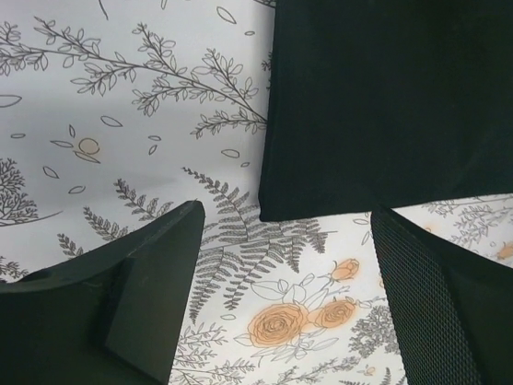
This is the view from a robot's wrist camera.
To move the black cloth seen at [430, 80] farther from the frame's centre, would a right or left pan of the camera help? left
If someone accidentally deleted half the image and the part of the floral cloth seen at [135, 44] survived, which half went, right or left? right
